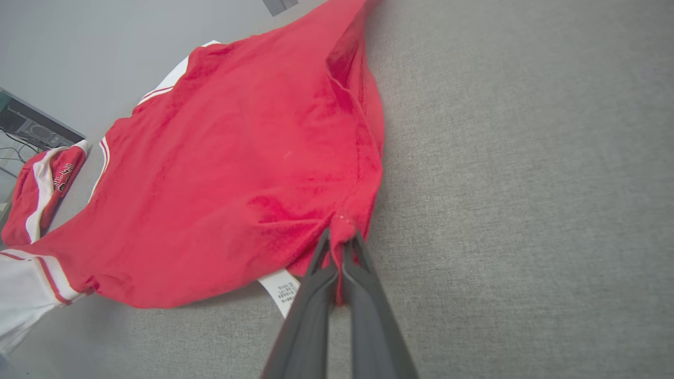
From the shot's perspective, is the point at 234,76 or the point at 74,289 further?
the point at 234,76

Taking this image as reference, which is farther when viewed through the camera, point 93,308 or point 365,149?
point 93,308

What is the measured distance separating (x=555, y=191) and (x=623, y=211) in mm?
26

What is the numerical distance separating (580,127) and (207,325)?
0.251 metres

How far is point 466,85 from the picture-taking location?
6.40 inches

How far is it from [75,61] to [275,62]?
0.908 m

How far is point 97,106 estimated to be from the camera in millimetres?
885

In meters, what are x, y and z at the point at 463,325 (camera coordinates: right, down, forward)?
(0.058, 0.053, 0.118)

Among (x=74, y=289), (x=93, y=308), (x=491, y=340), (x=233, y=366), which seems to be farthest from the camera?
(x=93, y=308)

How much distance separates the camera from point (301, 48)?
24.7cm

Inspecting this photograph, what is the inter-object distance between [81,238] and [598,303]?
0.429m

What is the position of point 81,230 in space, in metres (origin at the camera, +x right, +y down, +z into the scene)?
(-0.292, 0.023, 0.290)

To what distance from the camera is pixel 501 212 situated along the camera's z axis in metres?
0.127

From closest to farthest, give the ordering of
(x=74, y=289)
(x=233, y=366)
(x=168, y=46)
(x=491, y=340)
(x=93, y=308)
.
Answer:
(x=491, y=340) → (x=233, y=366) → (x=74, y=289) → (x=93, y=308) → (x=168, y=46)

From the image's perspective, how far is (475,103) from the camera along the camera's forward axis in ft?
0.508

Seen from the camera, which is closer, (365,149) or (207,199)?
(365,149)

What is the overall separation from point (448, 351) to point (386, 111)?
148mm

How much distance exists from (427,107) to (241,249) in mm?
149

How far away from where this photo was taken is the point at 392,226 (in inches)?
5.81

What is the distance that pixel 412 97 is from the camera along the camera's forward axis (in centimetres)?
17.5

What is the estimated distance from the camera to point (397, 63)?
19.5 centimetres

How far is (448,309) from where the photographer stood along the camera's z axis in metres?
0.122

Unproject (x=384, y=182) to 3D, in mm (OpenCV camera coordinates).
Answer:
(30, -17, 160)
